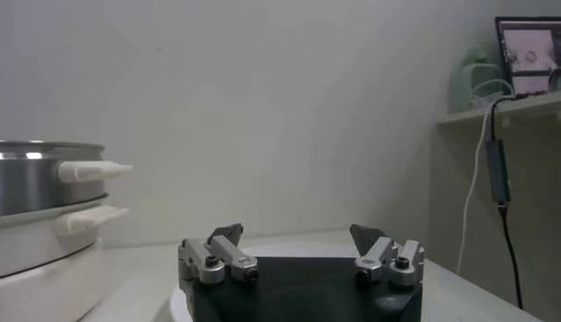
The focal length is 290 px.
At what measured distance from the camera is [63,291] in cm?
32.7

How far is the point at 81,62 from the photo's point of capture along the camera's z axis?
2.118 feet

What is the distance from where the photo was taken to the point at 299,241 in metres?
0.675

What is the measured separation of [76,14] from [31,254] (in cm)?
58.4

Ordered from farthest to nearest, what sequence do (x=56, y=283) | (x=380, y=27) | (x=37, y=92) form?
(x=380, y=27) > (x=37, y=92) > (x=56, y=283)

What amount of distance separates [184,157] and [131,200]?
16.0 centimetres

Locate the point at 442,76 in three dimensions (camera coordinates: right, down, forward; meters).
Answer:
(0.453, -0.245, 0.815)

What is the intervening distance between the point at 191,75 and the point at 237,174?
0.867 feet

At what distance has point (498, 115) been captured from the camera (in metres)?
0.648

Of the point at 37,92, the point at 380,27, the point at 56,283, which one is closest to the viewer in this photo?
the point at 56,283

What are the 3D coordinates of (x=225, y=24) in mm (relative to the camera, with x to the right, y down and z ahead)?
(-142, -339, 699)

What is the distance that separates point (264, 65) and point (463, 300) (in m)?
0.619

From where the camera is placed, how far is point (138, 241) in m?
0.679

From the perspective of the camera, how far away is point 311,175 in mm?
754

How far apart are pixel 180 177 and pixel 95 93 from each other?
26.9 centimetres

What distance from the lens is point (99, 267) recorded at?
15.55 inches

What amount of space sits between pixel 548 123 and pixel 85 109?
45.40 inches

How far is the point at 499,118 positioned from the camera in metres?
0.679

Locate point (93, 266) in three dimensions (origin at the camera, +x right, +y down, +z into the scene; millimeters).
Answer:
(-253, 138, 378)

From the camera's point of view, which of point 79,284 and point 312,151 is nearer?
point 79,284

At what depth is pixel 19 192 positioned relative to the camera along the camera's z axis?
0.286 metres

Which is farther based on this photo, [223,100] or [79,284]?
[223,100]

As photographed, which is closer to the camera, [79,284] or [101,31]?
[79,284]
